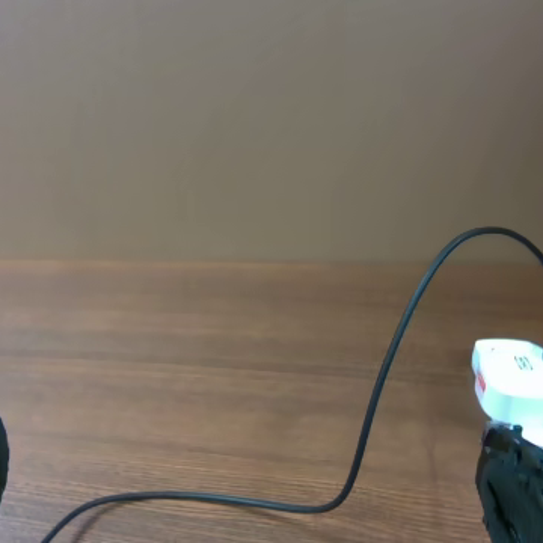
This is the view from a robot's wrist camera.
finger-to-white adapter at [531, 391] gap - 28 cm
